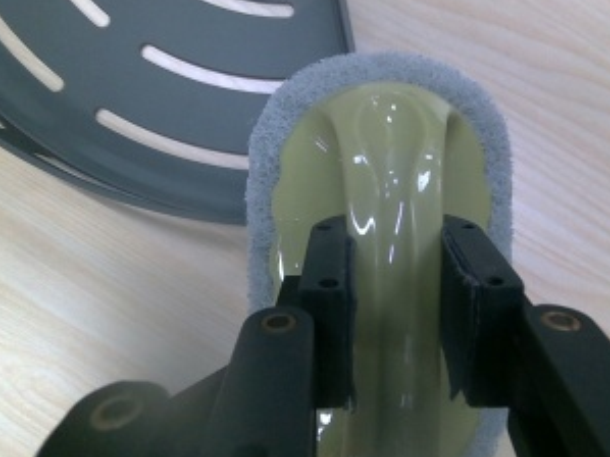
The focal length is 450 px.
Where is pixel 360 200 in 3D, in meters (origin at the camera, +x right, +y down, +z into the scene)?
(0.012, -0.006, 0.095)

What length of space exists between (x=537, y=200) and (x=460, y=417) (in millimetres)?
161

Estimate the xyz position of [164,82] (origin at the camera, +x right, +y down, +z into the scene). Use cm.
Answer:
(-7.2, -7.6, 23.8)

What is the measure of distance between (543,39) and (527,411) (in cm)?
22.4

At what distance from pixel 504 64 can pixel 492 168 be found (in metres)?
0.132

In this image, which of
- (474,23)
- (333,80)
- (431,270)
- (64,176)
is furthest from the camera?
(474,23)

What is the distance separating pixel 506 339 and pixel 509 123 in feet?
0.609

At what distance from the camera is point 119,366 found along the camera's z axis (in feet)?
0.791

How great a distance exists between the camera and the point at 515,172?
22.7 cm

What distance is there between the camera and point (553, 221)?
22.7cm

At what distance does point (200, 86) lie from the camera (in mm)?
236

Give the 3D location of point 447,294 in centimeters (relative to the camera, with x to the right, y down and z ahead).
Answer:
(2.9, 1.3, 8.7)

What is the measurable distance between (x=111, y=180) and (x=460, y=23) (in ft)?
0.656

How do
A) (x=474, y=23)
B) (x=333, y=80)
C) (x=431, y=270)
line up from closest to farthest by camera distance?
(x=431, y=270) < (x=333, y=80) < (x=474, y=23)

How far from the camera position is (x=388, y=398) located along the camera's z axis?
0.093m

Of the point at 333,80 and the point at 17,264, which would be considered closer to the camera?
the point at 333,80

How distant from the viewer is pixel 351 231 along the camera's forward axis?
3.75 inches

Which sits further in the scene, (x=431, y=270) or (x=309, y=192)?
(x=309, y=192)

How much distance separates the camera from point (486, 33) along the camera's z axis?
8.90 inches

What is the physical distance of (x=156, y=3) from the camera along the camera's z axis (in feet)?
0.778

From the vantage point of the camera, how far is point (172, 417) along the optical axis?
0.064 m

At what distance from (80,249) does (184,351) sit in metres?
0.075
